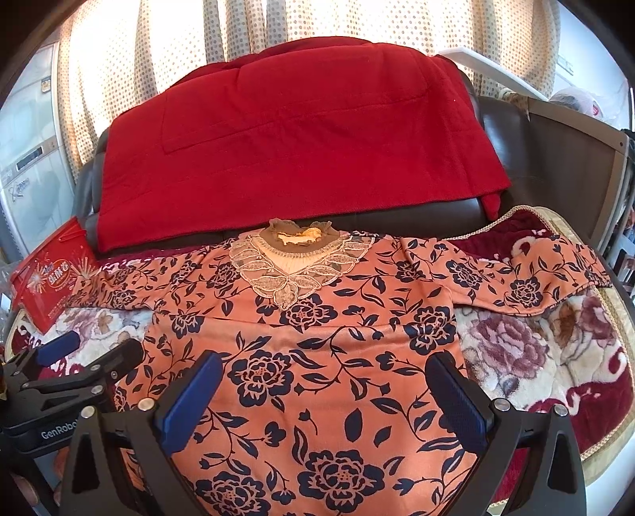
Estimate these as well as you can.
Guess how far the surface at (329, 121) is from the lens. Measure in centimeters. about 40.7 centimeters
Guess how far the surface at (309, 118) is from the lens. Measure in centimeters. about 40.5 centimeters
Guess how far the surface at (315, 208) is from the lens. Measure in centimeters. about 43.1 centimeters
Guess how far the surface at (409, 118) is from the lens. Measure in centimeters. about 40.2 centimeters
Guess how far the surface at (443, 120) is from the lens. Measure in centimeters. about 39.0 centimeters
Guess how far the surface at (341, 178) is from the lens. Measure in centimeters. about 43.0 centimeters
